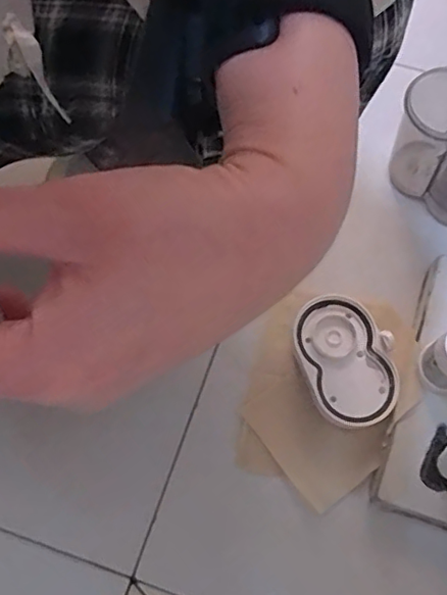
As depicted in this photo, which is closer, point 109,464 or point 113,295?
point 113,295

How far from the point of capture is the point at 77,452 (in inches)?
21.74

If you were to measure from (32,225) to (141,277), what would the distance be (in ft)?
0.105

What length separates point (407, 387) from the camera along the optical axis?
1.707 feet

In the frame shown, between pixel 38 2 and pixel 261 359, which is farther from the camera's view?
pixel 261 359

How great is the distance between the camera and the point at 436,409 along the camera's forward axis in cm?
50.6

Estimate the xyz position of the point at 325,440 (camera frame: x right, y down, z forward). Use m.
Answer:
(0.096, 0.136, 0.541)

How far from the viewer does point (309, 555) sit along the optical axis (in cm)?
51.1

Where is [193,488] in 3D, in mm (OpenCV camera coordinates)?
(-28, 181, 546)

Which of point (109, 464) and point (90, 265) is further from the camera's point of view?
point (109, 464)

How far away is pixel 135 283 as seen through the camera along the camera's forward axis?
0.499 ft

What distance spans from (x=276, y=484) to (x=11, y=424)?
252 mm

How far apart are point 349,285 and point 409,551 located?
26.2cm

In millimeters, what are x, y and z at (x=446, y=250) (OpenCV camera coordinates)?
(227, -48, 578)

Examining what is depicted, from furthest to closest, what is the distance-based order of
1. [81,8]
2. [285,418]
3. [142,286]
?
[285,418]
[81,8]
[142,286]

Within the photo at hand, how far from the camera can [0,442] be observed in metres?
0.539

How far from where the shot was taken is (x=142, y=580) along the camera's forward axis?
0.518m

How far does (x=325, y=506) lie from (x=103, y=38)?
16.21 inches

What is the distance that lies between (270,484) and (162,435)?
11.4cm

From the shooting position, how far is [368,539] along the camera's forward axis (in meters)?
0.511

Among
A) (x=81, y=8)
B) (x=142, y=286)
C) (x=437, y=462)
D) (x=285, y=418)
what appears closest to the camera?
(x=142, y=286)

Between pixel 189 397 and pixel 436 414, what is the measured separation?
0.233m

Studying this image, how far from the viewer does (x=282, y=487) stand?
0.529m
